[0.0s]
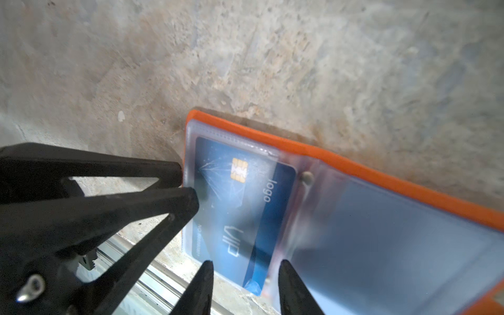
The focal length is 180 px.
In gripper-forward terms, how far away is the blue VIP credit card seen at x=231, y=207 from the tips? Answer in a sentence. To be level with the blue VIP credit card seen at x=231, y=207, the gripper must still advance 2.3 centimeters.
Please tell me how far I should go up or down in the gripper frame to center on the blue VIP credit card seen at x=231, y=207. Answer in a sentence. Viewed through the wrist-mounted camera, the blue VIP credit card seen at x=231, y=207 is displaced vertically from the gripper's boresight by 2.1 centimeters up.
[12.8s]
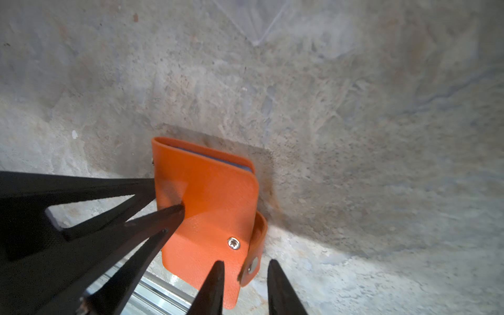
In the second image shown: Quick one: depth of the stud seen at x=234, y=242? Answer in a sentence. The stud seen at x=234, y=242 is at a depth of 11.0 centimeters.
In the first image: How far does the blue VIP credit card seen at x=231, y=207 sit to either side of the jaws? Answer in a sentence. Measured sideways from the fingers, the position of the blue VIP credit card seen at x=231, y=207 is 0.5 centimeters to the left.
